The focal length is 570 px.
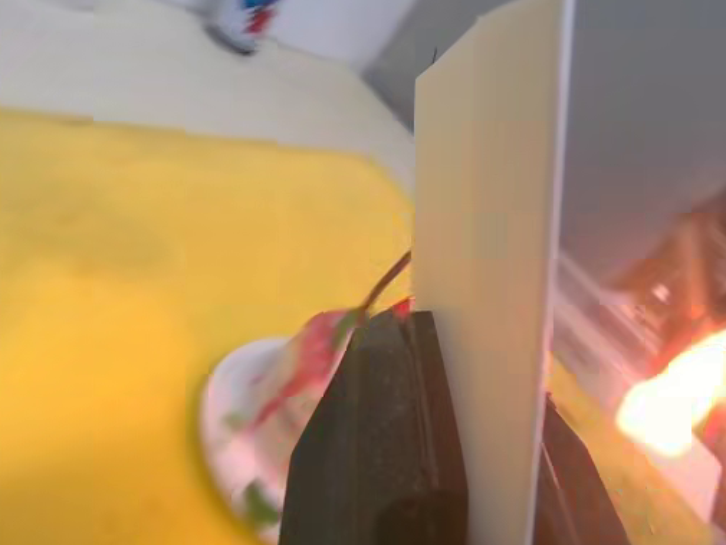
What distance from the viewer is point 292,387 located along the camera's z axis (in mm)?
244

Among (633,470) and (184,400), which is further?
(633,470)

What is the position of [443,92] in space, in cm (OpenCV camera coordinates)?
(1.2, -2.6, 8.3)

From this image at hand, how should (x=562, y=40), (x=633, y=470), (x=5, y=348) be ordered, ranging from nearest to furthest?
1. (x=562, y=40)
2. (x=5, y=348)
3. (x=633, y=470)

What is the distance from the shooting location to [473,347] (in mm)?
63

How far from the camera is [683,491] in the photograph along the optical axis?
54.9 centimetres

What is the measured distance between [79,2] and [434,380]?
0.593 m

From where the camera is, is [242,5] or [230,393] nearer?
[230,393]

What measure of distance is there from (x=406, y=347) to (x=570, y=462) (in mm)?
24

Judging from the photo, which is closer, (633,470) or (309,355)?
(309,355)

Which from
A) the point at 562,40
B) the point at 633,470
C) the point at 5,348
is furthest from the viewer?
the point at 633,470

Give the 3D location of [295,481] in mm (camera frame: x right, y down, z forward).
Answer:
(-8, 24, 63)

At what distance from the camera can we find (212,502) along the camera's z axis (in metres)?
0.238

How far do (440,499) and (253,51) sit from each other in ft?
2.394

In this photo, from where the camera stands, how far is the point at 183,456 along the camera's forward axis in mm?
246

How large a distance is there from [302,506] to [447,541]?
0.053ft

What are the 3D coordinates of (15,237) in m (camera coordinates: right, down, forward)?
(-0.171, -0.017, 0.277)

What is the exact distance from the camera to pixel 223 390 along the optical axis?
0.261 meters

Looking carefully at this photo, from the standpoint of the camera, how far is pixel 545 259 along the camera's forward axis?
0.053m

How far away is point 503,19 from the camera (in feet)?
0.217

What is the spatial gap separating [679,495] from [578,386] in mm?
141

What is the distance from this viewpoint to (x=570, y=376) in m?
0.559

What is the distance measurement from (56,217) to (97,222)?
0.84 inches
